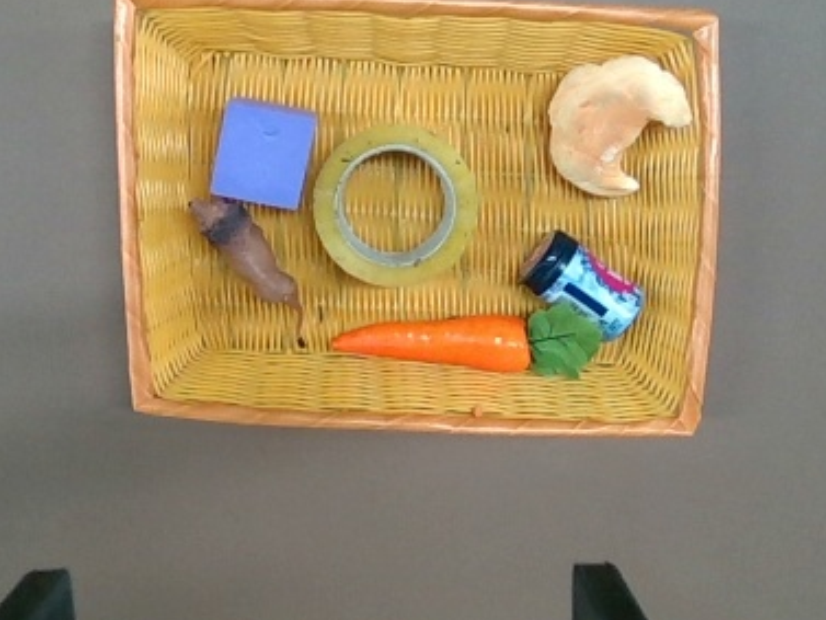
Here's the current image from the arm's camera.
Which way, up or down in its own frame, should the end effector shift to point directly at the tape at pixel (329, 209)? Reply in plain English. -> In the tool frame, pointing straight at the tape at pixel (329, 209) requires the gripper to move up.
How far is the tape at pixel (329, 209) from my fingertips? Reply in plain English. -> Right now, the tape at pixel (329, 209) is 0.422 m from the gripper tips.
